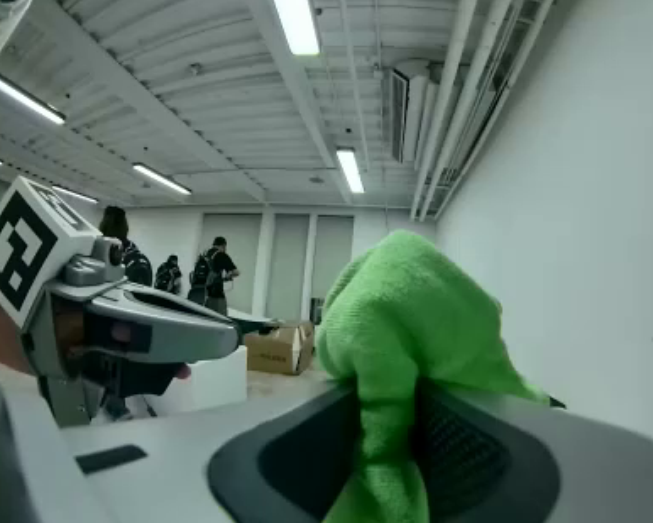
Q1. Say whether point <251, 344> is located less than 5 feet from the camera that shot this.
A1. No.

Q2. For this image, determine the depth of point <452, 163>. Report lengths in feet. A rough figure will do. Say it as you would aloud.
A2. Eight feet.

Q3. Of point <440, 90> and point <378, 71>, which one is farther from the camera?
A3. Point <378, 71>.

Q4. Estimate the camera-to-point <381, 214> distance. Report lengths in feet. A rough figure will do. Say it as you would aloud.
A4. Fourteen feet.

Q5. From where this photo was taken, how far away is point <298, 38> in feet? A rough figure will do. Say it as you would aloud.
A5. Four feet.

